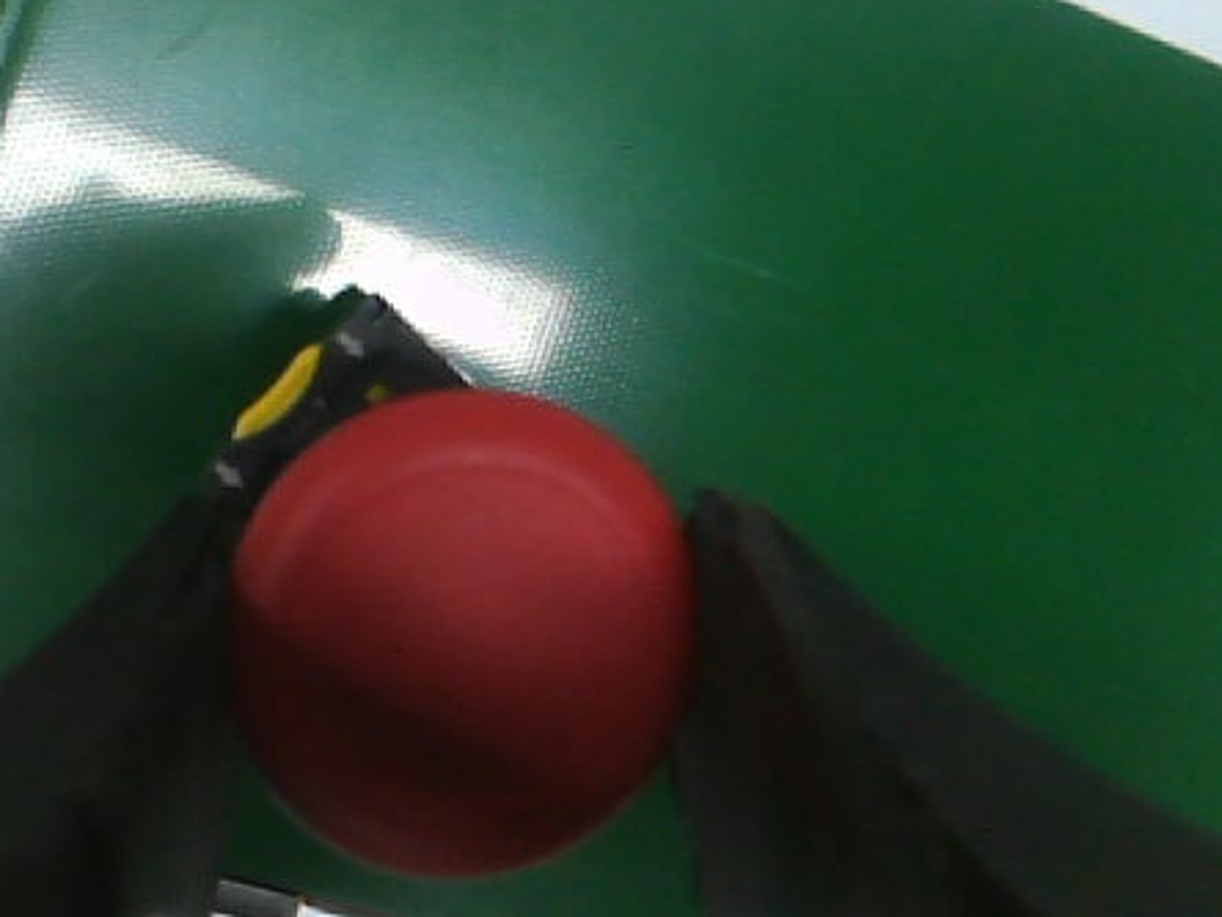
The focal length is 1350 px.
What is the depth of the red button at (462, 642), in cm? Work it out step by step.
Real size ~ 4.0 cm
Edge pixels: (462, 392), (462, 874)
Size in pixels = 874 - 392 = 482 px
Depth = focal length * real size / size in pixels = 1350 * 4.0 / 482 = 11.2 cm
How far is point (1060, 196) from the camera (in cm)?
19.4
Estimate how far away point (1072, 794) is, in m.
0.07
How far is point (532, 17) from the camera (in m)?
0.18
